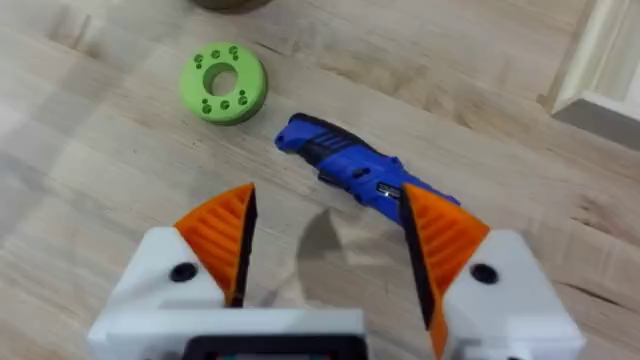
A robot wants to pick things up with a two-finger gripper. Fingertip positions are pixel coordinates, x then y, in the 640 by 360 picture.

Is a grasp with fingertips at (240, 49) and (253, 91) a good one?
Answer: No

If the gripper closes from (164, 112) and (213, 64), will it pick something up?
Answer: No

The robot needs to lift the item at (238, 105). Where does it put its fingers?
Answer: [[228, 85], [265, 54]]

